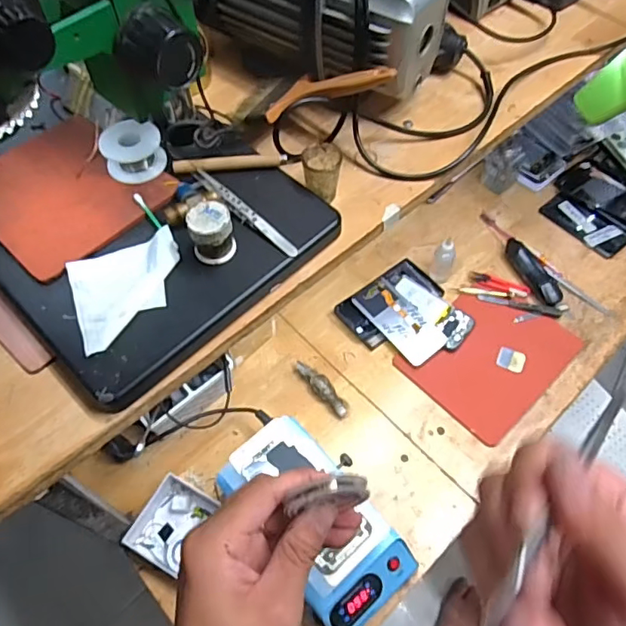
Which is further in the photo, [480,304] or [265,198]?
[480,304]

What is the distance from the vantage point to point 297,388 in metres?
0.84

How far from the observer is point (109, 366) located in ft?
1.32

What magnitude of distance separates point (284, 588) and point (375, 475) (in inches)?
20.02

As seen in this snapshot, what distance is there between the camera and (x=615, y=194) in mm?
1031

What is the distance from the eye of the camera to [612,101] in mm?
716

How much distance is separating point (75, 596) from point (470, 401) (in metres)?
1.08

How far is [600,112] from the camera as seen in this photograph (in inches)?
29.11

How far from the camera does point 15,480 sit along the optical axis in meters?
0.38

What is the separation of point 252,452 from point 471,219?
0.61 m

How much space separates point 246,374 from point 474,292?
41.0 cm

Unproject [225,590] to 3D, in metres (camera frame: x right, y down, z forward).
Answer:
(-0.044, 0.141, 0.273)

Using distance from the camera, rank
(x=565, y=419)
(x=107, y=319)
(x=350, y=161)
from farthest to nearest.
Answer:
(x=565, y=419)
(x=350, y=161)
(x=107, y=319)

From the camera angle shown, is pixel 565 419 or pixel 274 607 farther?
pixel 565 419

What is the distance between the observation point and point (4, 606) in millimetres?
1306

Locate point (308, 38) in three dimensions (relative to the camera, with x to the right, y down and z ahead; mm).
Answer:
(-5, -267, 522)

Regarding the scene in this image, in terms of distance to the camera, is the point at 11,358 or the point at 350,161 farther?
the point at 350,161

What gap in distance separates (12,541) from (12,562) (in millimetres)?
50

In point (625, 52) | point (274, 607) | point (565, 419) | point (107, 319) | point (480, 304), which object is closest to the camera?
point (274, 607)

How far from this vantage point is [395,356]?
861 millimetres

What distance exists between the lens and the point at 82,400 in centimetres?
40.6

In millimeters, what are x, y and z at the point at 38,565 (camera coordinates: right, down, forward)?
(-676, 622, 1321)

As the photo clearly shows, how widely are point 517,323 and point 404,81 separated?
504 millimetres
